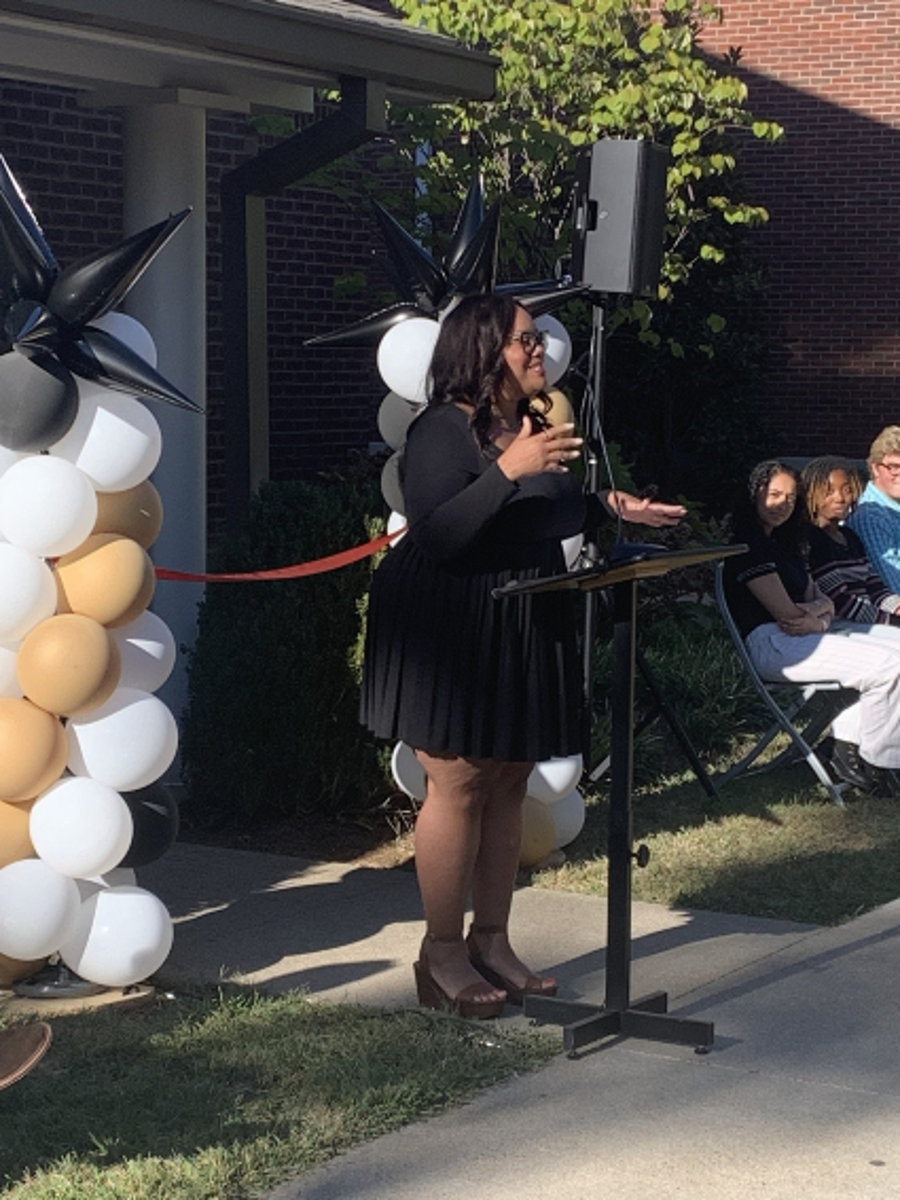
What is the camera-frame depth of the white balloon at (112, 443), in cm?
497.7
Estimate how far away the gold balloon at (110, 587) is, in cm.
504.3
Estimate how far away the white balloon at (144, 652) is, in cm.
523.4
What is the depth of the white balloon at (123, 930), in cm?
510.2
